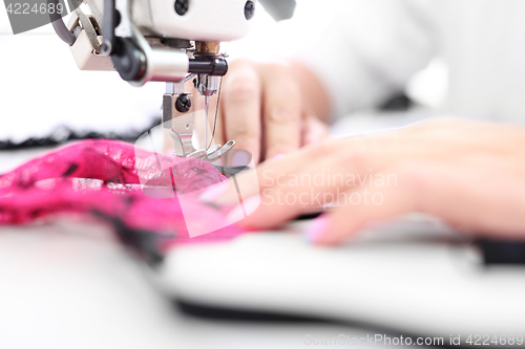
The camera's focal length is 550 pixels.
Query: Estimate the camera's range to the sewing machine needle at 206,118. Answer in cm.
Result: 24.0 cm
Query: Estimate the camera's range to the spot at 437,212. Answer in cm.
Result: 18.8 cm
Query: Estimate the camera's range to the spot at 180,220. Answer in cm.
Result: 20.3 cm
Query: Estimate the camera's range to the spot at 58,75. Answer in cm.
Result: 35.6 cm
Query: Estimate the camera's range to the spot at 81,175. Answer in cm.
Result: 23.2 cm
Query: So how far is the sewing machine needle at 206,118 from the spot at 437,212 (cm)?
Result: 10.6 cm
